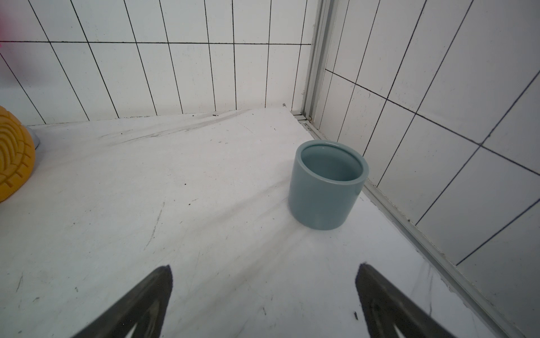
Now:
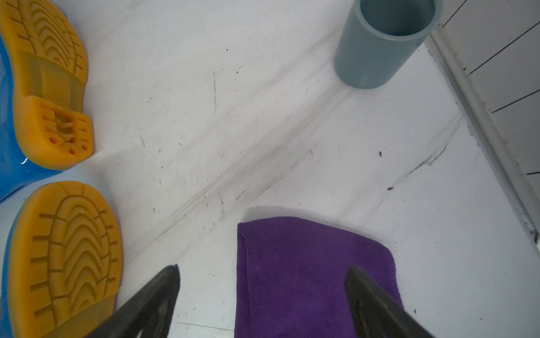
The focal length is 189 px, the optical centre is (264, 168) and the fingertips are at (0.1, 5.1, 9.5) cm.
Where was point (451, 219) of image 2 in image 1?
out of view
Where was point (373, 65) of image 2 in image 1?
[323, 205]
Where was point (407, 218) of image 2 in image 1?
out of view
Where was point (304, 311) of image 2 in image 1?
out of view
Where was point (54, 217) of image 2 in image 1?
out of view
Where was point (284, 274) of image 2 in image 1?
out of view
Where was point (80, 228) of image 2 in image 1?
out of view
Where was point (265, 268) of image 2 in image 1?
out of view
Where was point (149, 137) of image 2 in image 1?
[35, 275]
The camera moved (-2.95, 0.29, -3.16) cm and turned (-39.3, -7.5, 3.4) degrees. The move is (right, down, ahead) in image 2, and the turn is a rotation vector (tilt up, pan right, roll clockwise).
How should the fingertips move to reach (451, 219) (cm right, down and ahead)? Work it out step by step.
In image 1: out of view, so can't triangulate
Depth ≈ 19.7 cm
Right of the camera ≈ 19.6 cm
Down from the camera ≈ 5.0 cm
Offset = (right, down, depth) - fingertips = (19.6, 5.0, 19.7) - (0.1, 5.1, 9.5) = (19.5, -0.1, 10.2) cm
Is that point where the fingertips would close? no
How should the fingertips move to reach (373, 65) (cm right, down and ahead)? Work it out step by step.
In image 1: (323, 205)
Lens distortion: small
With the camera's turn undone = (323, 205) rotated by (39.3, 7.5, -3.4) degrees = (360, 59)
Shift in x = 360 - 373 = -13 px
Pixels from centre = 360 - 264 = 96 px
Depth = (focal length * move right - pixels from centre * move ahead) / shift = (189 * (-2.95) - 96 * (-3.16)) / (-13) = (-557.55 - (-303.36)) / (-13) = -254.19 / (-13) = 19.6 cm
Right of the camera ≈ 11.4 cm
Down from the camera ≈ -10.0 cm
Offset = (right, down, depth) - fingertips = (11.4, -10.0, 19.6) - (0.1, 5.1, 9.5) = (11.3, -15.1, 10.1) cm
Is that point where the fingertips would close? no
